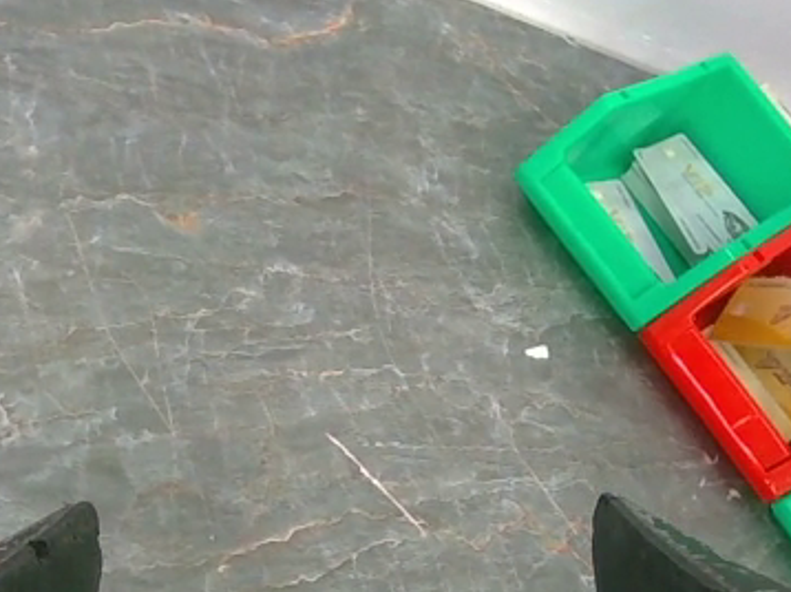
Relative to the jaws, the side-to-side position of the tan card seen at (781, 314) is 254 millimetres to the right.
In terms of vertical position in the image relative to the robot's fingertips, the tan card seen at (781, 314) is further up.
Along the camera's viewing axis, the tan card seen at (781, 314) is 508 millimetres out.
